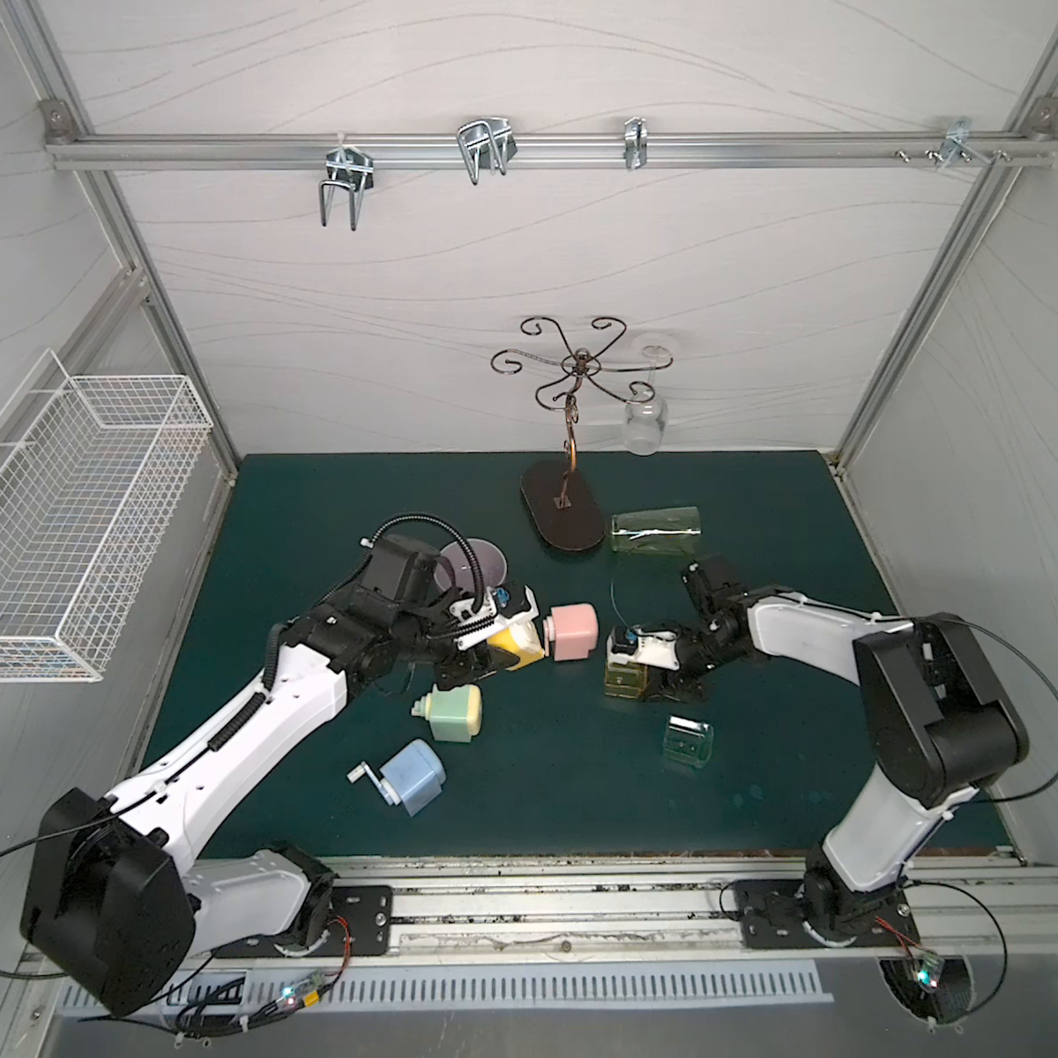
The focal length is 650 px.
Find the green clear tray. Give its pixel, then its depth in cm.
(687, 740), 89.1 cm
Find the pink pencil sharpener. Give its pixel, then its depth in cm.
(573, 630), 91.4 cm
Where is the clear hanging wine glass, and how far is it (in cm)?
(642, 416), 99.8 cm
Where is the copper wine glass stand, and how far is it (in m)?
(563, 508), 1.148 m
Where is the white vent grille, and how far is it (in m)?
(335, 986), 0.709 m
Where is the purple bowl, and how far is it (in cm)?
(452, 561), 101.4 cm
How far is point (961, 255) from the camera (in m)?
0.935
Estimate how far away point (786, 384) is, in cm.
115.3
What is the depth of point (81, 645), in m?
0.576
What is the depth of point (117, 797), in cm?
42.7
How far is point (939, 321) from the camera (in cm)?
101.0
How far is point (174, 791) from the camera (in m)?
0.436
